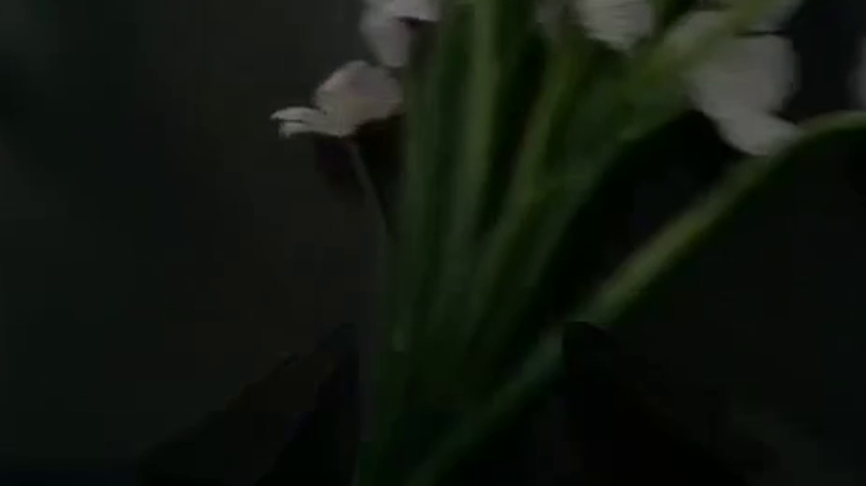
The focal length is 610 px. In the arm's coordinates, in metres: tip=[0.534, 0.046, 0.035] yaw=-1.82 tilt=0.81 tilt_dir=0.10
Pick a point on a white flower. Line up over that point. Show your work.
White flower: at (360, 98)
Spot straight below the gripper: (506, 376)
Offset right in the image ≈ -0.036 m
Offset up in the image ≈ 0.081 m
Image right, in the arm's axes = (cos(yaw), sin(yaw)) = (cos(-1.82), sin(-1.82)) = (-0.247, -0.969)
Image up, in the arm's axes = (-sin(yaw), cos(yaw)) = (0.969, -0.247)
Move = offset right × image right + offset up × image up = -0.036 × (-0.247, -0.969) + 0.081 × (0.969, -0.247) = (0.087, 0.015) m
Goal = tip + move = (0.534, 0.046) + (0.087, 0.015) = (0.621, 0.061) m
Length of the move = √(0.087² + 0.015²) = 0.088 m
Lined up before moving (within 0.02 m)? 0.088 ≥ 0.02, so no
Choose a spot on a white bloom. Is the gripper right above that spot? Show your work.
White bloom: at (737, 83)
Spot straight below the gripper: (506, 376)
Offset right in the image ≈ 0.060 m
Offset up in the image ≈ 0.065 m
Image right, in the arm's axes = (cos(yaw), sin(yaw)) = (cos(-1.82), sin(-1.82)) = (-0.247, -0.969)
Image up, in the arm's axes = (-sin(yaw), cos(yaw)) = (0.969, -0.247)
Move = offset right × image right + offset up × image up = 0.060 × (-0.247, -0.969) + 0.065 × (0.969, -0.247) = (0.048, -0.074) m
Goal = tip + move = (0.534, 0.046) + (0.048, -0.074) = (0.582, -0.028) m
Length of the move = √(0.048² + (-0.074)²) = 0.088 m
Lined up (within 0.02 m)? 0.088 ≥ 0.02, so no
